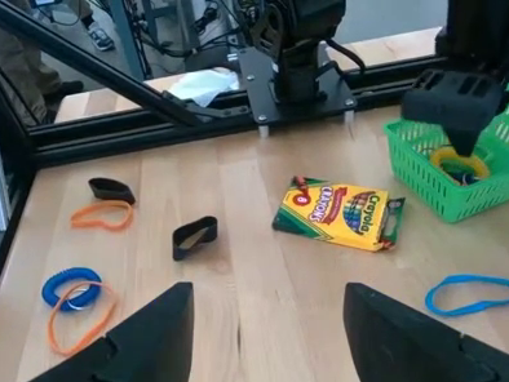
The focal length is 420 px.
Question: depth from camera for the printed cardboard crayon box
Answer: Its depth is about 39.9 cm.

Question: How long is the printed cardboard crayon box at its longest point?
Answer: 11.2 cm or so.

